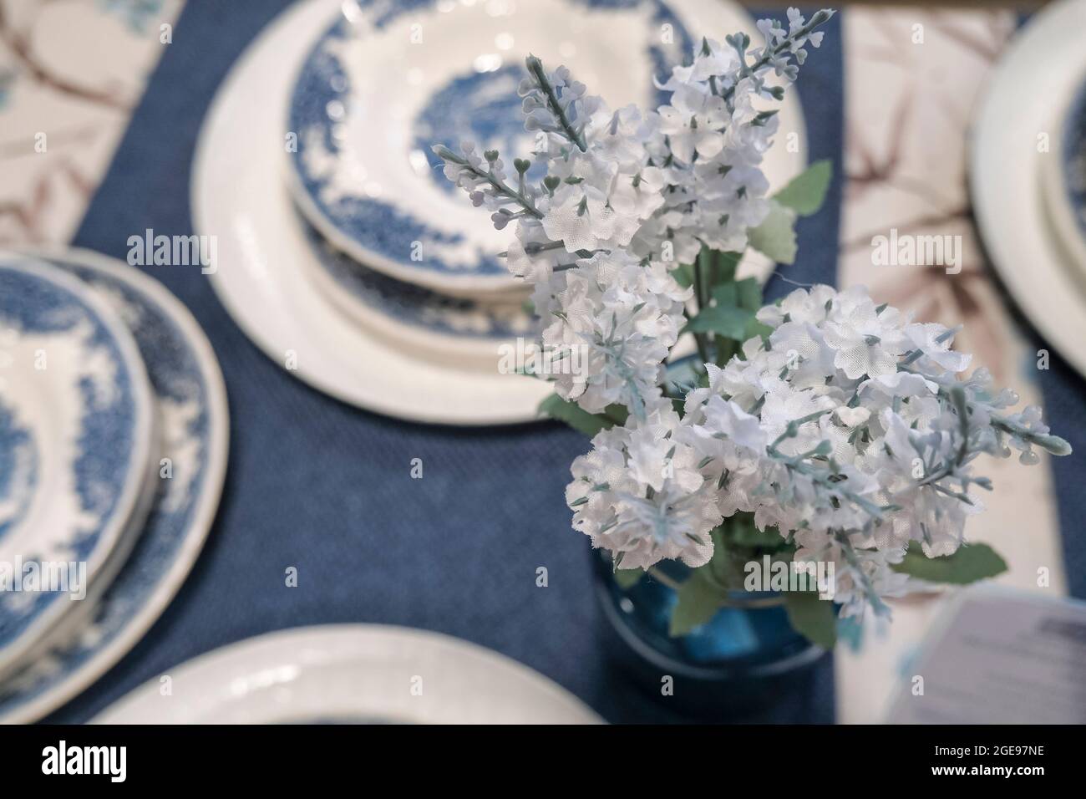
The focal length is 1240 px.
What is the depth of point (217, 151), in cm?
73.6
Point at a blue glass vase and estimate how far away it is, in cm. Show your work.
Location: (709, 650)
Edges: (596, 596), (804, 679)
Span in pixels = sqrt((804 - 596)^2 + (679 - 596)^2) = 224 px
Actual span ≈ 10.1 cm
Distance from the camera = focal length * actual span / span in pixels = 1240 * 10.1 / 224 = 55.9 cm
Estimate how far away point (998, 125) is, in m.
0.694
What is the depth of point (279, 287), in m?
0.687
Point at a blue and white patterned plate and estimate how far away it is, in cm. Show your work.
Location: (417, 309)
Edges: (313, 272), (530, 337)
Span in pixels = sqrt((530 - 313)^2 + (337 - 272)^2) = 227 px
Actual span ≈ 11.9 cm
Distance from the camera = focal length * actual span / span in pixels = 1240 * 11.9 / 227 = 65.0 cm
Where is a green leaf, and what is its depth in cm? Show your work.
Location: (954, 564)
Edges: (894, 567), (1006, 562)
Span in pixels = sqrt((1006 - 894)^2 + (567 - 562)^2) = 112 px
Actual span ≈ 4.1 cm
Distance from the camera = focal length * actual span / span in pixels = 1240 * 4.1 / 112 = 45.4 cm
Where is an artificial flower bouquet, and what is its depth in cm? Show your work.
Location: (757, 379)
Edges: (531, 57), (900, 592)
Span in pixels = sqrt((900 - 531)^2 + (592 - 57)^2) = 650 px
Actual span ≈ 20.6 cm
Distance from the camera = focal length * actual span / span in pixels = 1240 * 20.6 / 650 = 39.3 cm
